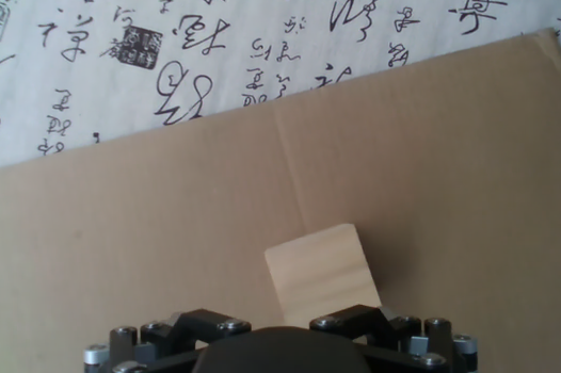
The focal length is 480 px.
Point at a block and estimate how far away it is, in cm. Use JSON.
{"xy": [323, 272], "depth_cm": 31.7}
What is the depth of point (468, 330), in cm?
35.9
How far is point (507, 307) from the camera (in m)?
0.360
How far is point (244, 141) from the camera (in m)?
0.372
